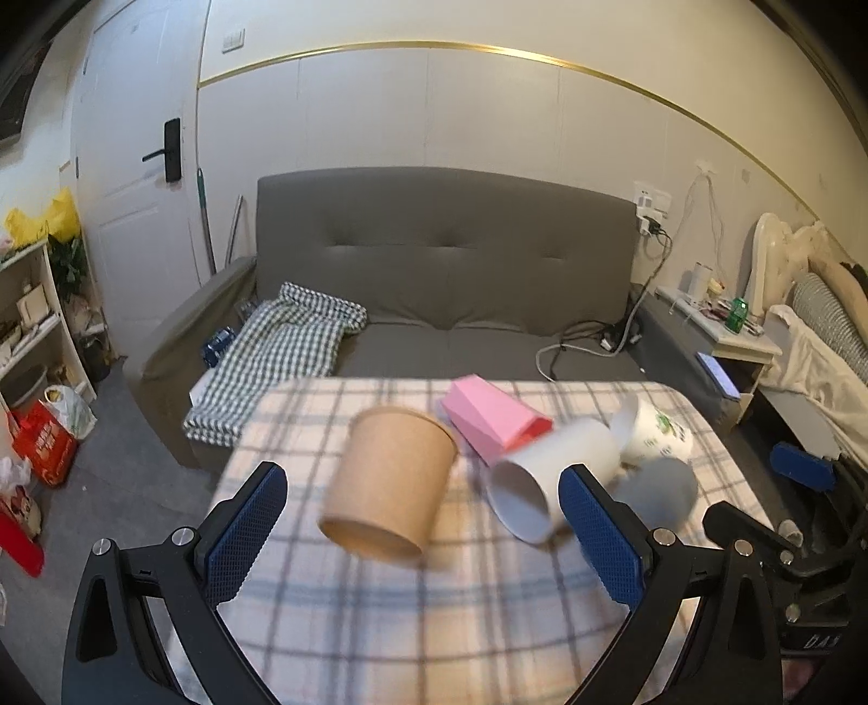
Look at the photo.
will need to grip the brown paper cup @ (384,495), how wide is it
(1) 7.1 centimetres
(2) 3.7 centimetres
1
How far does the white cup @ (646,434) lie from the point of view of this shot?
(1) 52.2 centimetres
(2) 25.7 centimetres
2
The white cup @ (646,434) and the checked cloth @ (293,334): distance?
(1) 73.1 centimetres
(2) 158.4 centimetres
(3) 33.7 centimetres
1
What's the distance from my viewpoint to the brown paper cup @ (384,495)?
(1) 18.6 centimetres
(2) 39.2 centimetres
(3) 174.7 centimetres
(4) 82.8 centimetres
1
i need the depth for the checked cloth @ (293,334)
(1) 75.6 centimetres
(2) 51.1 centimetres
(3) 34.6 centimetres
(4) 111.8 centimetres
1
